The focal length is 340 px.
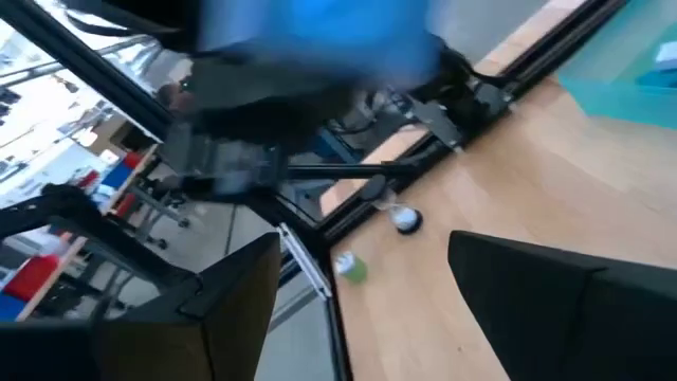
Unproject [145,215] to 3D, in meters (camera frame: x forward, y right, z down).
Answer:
(4.428, -2.478, 0.338)

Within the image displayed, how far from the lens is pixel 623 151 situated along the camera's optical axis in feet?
1.267

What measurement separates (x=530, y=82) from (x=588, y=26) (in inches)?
4.71

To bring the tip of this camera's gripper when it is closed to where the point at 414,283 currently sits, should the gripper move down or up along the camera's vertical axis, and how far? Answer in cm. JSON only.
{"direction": "down", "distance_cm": 11.1}

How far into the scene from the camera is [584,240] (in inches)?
14.01

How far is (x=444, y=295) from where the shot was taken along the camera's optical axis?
42.8 cm

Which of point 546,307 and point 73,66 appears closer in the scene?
point 546,307

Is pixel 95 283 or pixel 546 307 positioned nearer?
pixel 546 307

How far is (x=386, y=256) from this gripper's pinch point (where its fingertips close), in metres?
0.451

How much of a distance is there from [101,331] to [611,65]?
605mm

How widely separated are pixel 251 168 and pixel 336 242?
494 millimetres

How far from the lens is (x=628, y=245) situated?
326mm

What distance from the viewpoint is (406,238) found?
540 millimetres

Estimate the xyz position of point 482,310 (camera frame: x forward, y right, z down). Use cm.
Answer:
(8.9, 3.8, 3.1)

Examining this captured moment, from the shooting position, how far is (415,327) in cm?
42.8

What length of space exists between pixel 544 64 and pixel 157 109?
23.86 inches

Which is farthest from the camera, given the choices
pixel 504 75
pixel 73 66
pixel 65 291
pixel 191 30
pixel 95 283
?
pixel 95 283

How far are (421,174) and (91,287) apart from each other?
3769 millimetres

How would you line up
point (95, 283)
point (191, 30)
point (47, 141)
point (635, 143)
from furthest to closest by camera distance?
point (47, 141), point (95, 283), point (635, 143), point (191, 30)

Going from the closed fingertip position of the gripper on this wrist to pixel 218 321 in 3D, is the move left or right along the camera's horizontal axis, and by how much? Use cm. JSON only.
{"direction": "left", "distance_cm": 3.3}

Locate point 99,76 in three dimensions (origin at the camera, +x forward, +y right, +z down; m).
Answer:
(0.464, -0.323, -0.153)

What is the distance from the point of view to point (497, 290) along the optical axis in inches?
3.20

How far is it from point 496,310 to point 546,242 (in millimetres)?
359

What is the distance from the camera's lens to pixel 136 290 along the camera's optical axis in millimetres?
3467

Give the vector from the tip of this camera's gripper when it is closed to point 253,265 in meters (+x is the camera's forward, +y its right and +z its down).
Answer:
(-0.028, -0.030, -0.001)

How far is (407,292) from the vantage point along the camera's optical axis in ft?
1.549

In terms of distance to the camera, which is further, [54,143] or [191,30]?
[54,143]
